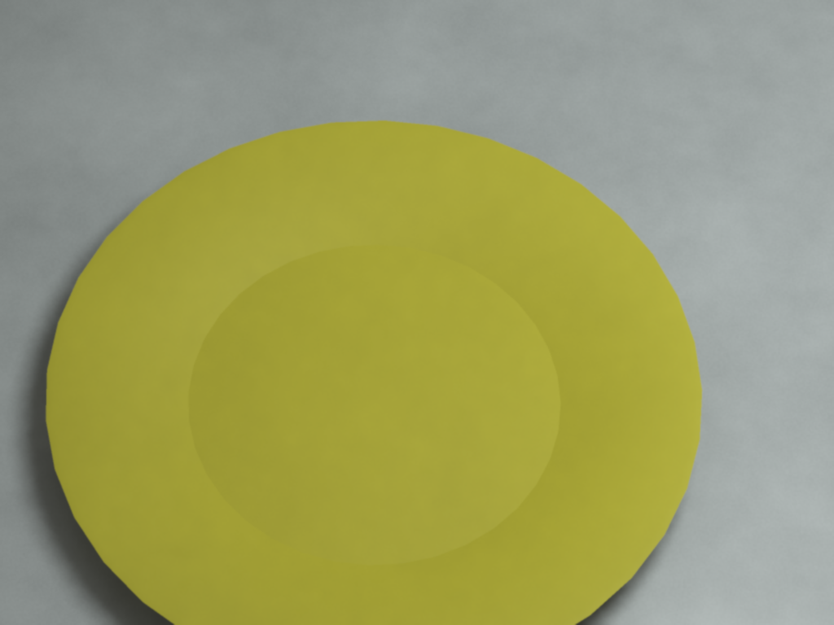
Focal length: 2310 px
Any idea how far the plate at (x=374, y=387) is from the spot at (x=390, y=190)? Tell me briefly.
approx 8.7 cm

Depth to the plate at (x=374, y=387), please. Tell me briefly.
Estimated at 86.5 cm.

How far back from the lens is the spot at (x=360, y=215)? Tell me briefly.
About 90.3 cm from the camera.

